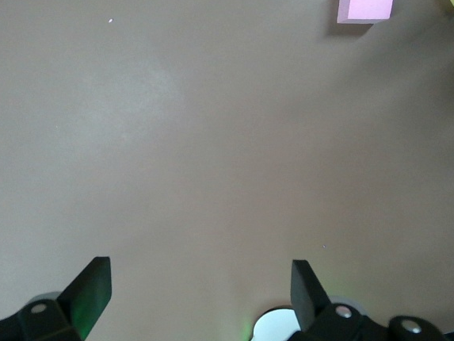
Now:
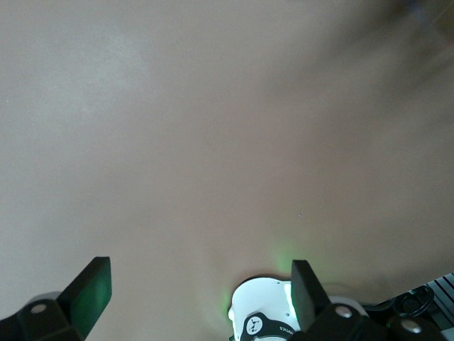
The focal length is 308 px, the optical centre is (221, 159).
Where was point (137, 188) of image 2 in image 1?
[166, 212]
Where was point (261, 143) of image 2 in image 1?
[287, 173]
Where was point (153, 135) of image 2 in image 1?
[185, 162]
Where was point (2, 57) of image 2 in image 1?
[57, 88]
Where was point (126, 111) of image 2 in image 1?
[161, 139]
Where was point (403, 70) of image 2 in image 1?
[427, 108]
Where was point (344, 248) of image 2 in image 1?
[369, 283]
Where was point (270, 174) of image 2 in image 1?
[295, 204]
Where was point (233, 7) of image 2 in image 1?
[265, 48]
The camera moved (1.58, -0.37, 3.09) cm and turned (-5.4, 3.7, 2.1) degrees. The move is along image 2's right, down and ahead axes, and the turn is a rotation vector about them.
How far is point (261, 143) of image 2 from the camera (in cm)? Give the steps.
Match in image 1: (287, 173)
Lens distortion: small
With the camera's turn undone = (287, 173) rotated by (5.4, -3.7, -2.1) degrees = (266, 142)
Disparity in x = 266 − 261 = 5 px, too small to triangulate
Depth by eye ≈ 59.1 cm
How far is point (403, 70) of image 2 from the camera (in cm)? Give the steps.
Match in image 1: (427, 108)
Lens distortion: small
With the camera's turn undone = (427, 108) rotated by (5.4, -3.7, -2.1) degrees = (401, 73)
Disparity in y = 73 − 70 = 3 px, too small to triangulate
Depth by eye ≈ 53.9 cm
